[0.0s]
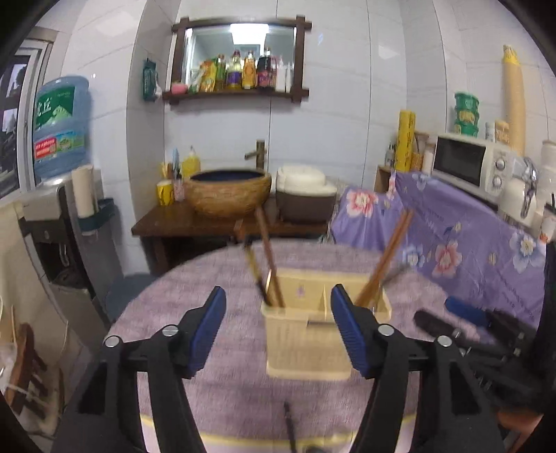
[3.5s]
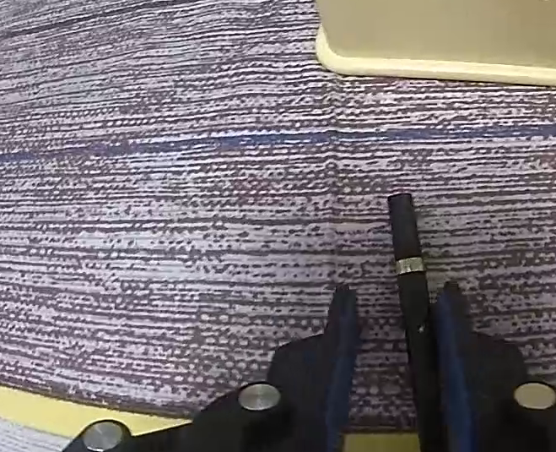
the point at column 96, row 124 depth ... 18.4 centimeters
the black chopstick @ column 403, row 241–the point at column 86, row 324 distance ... 9.7 centimeters
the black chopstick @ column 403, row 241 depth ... 13.1 centimeters
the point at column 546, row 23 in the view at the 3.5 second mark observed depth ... 12.7 centimeters
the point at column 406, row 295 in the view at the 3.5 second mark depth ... 12.5 centimeters
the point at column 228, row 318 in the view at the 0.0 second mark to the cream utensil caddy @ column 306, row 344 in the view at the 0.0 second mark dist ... 19.8 centimeters
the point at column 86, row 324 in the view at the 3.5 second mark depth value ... 14.9 centimeters
